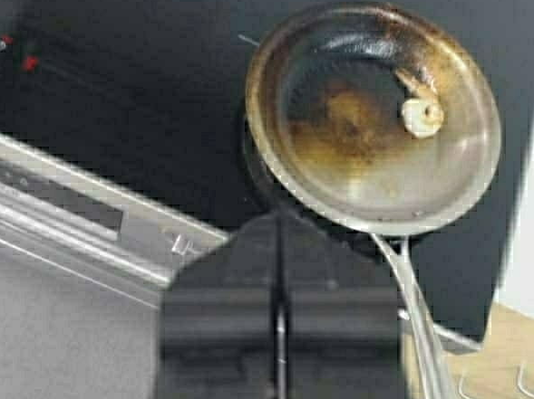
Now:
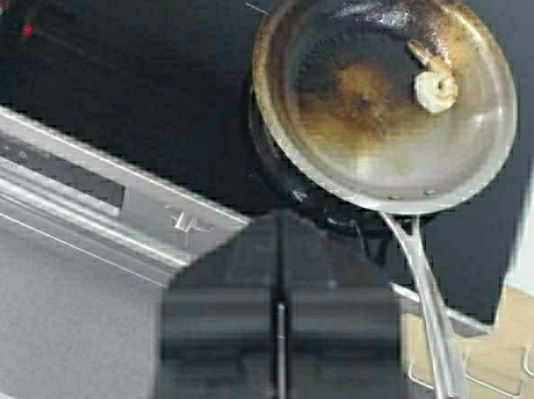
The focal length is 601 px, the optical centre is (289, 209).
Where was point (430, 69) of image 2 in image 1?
[416, 96]
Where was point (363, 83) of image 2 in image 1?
[352, 110]
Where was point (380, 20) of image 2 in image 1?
[368, 50]
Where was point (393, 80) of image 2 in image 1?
[380, 107]
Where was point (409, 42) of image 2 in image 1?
[396, 70]
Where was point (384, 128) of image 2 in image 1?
[373, 153]
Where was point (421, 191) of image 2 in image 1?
[409, 212]
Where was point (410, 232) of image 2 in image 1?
[399, 254]
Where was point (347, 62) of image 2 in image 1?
[337, 91]
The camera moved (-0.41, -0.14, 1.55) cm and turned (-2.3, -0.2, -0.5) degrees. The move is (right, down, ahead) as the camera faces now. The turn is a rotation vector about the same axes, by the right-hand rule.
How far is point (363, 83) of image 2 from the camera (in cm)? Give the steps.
Match in image 1: (352, 110)
Lens distortion: small
Corrected for the turn = (352, 110) rotated by (2.3, 0.2, 0.5) degrees = (356, 86)
Shift in x = 356 - 363 = -7 px, too small to triangulate
Depth by eye ~ 48.6 cm
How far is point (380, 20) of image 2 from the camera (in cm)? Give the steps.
Match in image 1: (368, 50)
Lens distortion: small
Corrected for the turn = (368, 50) rotated by (2.3, 0.2, 0.5) degrees = (373, 25)
Shift in x = 373 - 380 = -7 px, too small to triangulate
Depth by eye ~ 49.5 cm
